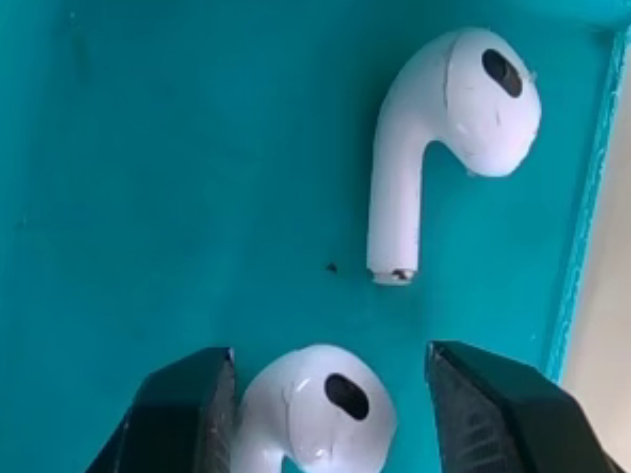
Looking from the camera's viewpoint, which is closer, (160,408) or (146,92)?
(160,408)

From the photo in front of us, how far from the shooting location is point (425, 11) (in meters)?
0.116

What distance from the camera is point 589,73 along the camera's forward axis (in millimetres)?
119

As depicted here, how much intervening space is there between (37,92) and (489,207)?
0.061 metres

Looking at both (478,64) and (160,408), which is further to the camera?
(478,64)

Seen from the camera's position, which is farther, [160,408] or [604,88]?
[604,88]

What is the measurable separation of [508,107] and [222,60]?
38mm

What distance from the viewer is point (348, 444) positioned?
9.5 centimetres

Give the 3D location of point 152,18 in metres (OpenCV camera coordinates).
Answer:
(-0.022, -0.029, 0.113)

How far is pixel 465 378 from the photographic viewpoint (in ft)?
0.278

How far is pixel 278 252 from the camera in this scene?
11.4 cm

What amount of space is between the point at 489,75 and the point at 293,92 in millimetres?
27

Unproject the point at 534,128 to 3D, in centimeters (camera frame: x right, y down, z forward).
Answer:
(2.7, -1.3, 10.7)

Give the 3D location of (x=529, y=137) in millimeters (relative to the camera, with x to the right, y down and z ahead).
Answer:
(26, -12, 106)

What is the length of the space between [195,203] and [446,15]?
0.138 feet

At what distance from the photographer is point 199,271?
0.112 metres

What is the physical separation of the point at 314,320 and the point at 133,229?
2.7cm

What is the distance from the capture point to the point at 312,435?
0.095m

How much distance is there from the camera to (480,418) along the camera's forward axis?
80 mm

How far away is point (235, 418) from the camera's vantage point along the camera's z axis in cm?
10.3

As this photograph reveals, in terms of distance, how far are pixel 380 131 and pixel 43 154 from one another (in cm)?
4.4
